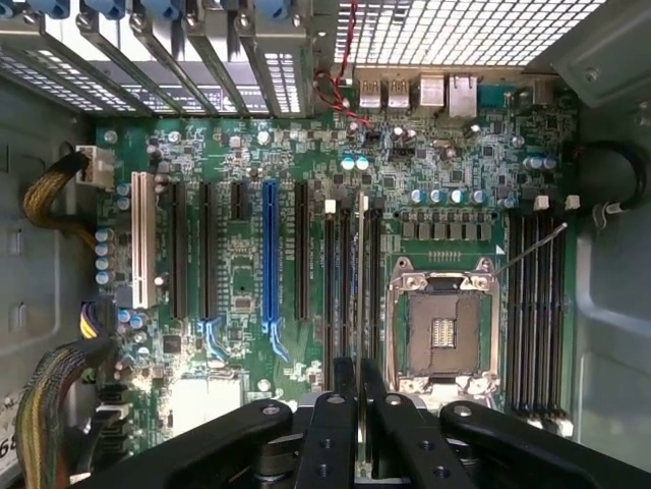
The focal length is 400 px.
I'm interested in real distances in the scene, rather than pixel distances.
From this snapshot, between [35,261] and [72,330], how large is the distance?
0.178ft

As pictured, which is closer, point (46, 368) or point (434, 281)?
point (46, 368)

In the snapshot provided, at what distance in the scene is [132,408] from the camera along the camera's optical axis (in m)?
0.27

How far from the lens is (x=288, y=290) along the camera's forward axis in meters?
0.27

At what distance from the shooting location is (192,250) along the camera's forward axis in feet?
0.88

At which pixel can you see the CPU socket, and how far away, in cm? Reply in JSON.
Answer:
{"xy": [446, 332], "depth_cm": 27.0}

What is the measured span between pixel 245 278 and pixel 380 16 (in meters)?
0.17

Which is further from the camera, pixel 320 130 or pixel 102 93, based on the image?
pixel 320 130

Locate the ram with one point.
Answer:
(360, 295)

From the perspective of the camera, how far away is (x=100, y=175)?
24.5 centimetres

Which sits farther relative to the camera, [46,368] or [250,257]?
[250,257]

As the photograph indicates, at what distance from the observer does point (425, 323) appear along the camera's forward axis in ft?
0.88

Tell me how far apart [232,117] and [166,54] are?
9.2 cm

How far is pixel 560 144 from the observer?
0.881 feet

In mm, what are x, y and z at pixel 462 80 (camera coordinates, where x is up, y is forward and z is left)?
(100, 236, -82)

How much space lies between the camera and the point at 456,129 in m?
0.27

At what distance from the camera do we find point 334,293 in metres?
0.27

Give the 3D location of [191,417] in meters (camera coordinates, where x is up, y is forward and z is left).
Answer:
(-0.112, 0.265, 0.089)

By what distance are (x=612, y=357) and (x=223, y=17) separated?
0.912ft
